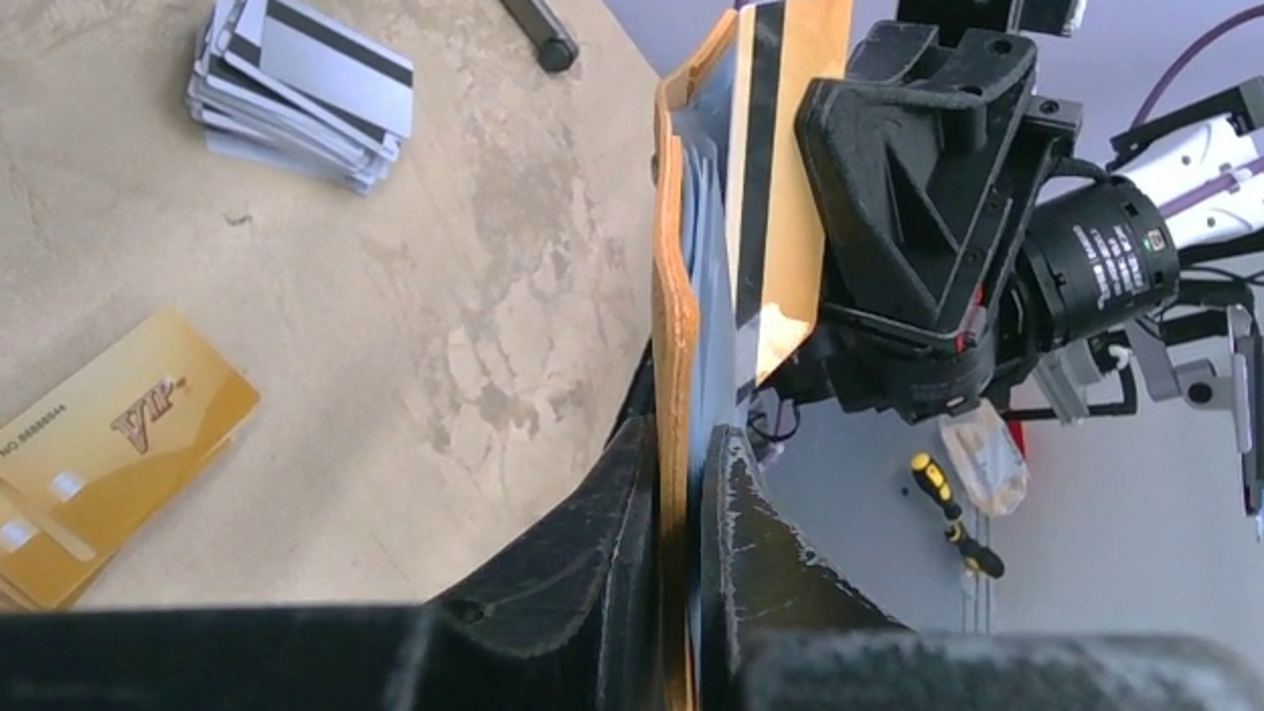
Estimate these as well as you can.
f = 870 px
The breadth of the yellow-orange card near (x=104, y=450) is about 5.5 cm.
